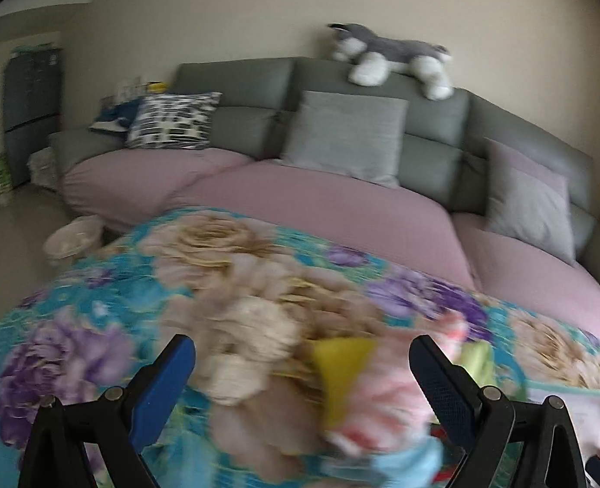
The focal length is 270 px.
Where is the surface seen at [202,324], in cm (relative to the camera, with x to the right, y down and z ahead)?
(-10.6, 8.5, 26.6)

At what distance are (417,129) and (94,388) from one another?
1144 millimetres

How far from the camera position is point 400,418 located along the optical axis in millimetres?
133

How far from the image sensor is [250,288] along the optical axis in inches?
12.87

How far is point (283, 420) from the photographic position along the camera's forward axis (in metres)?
0.192

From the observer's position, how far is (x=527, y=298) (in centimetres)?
40.2

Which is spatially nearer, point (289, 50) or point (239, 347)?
point (239, 347)

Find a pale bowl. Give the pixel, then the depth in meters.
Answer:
[71, 236], 0.686 meters

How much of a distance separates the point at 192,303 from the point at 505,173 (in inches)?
37.79

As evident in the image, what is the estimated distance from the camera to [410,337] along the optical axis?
0.674 ft

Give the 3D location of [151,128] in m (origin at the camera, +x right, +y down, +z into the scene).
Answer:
(-0.639, -0.512, 0.952)

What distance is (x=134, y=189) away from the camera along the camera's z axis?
2.300 feet

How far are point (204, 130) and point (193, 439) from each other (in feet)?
3.886

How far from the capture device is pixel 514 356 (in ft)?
0.848

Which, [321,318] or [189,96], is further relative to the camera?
[189,96]

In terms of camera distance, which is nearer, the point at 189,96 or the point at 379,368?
the point at 379,368

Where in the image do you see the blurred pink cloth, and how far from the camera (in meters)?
[388, 394], 0.158 meters

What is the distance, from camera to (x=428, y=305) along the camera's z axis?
343 millimetres

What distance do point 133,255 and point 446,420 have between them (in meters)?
0.412

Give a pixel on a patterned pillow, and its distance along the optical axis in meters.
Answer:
[172, 118], 0.979 meters
